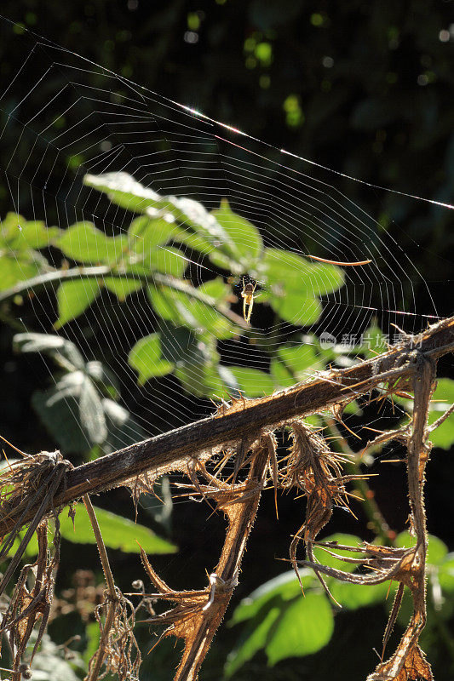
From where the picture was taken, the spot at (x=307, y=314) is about 46.0cm away.
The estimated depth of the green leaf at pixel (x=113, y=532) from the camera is 37.3cm.
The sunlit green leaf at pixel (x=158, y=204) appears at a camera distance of 47.2cm.
